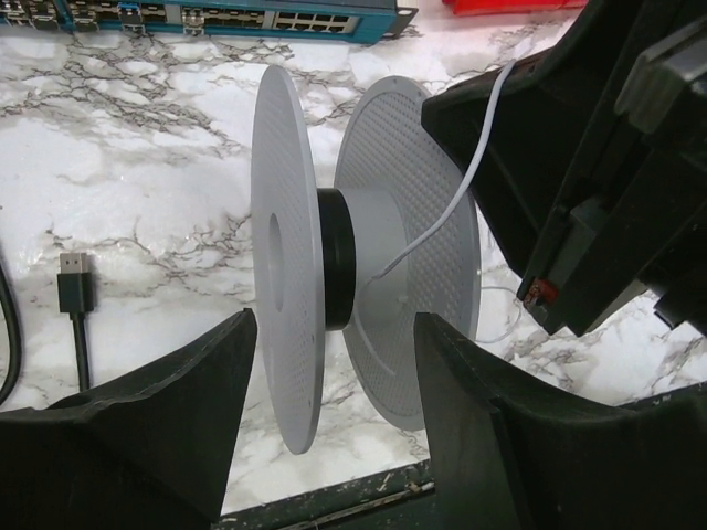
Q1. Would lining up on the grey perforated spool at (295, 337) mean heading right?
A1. nope

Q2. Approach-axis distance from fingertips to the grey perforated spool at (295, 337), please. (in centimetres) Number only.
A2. 1.6

